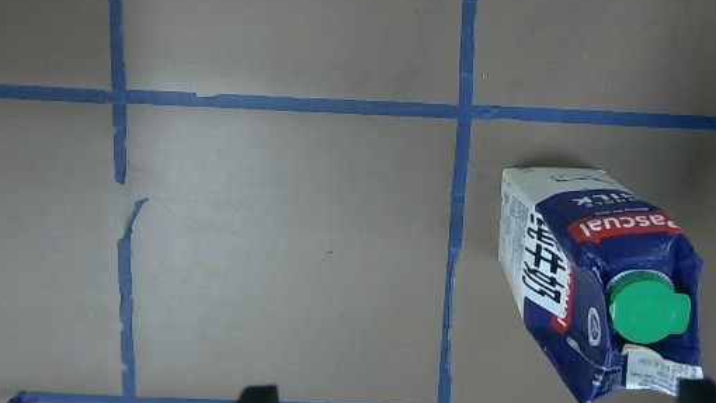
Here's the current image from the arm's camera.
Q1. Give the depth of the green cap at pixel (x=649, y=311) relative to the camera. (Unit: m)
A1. Approx. 0.294m

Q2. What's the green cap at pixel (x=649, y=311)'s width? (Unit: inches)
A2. Approx. 1.4in

